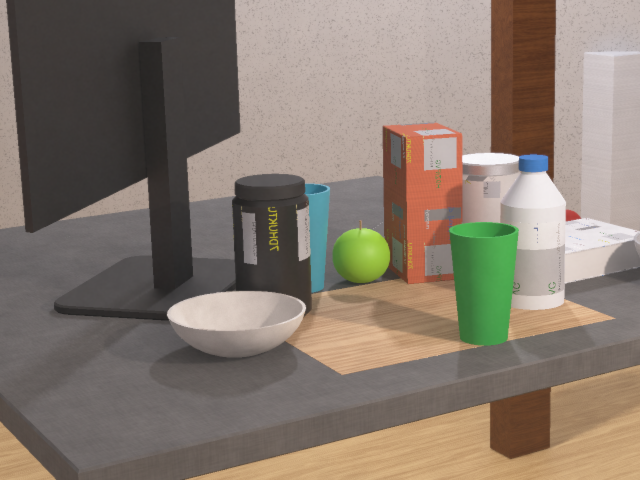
Report the depth value at the box @ x=421, y=199. Answer in a sentence.
Answer:
I'd say 145 cm.
Quick one: depth of the cup @ x=483, y=279? Tell me briefly.
Answer:
Estimated at 123 cm.
hey which is further back, the bowl @ x=237, y=317 or the point at x=587, y=96
Answer in a sentence.
Answer:
The point at x=587, y=96 is further away.
Depth-wise, how much farther is the point at x=242, y=124 than the point at x=574, y=240? Tell me briefly.
Answer:
263 cm, approximately.
Which is at a greater distance from the camera, the point at x=569, y=373 or the point at x=176, y=161? Answer in a sentence.
Answer:
The point at x=176, y=161 is more distant.
